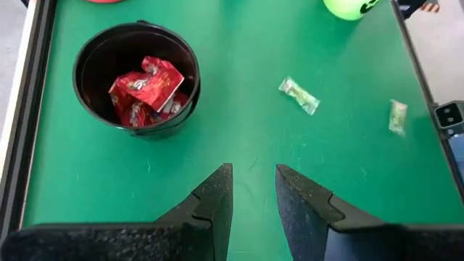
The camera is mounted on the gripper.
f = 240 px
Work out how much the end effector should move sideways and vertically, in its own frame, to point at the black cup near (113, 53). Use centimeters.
To line the gripper up with the black cup near (113, 53) in its own frame, it should move 18 centimeters left and 5 centimeters up.
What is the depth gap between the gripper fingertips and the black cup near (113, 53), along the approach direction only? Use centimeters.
The remaining forward travel before the fingers are even with the black cup near (113, 53) is 24 centimeters.
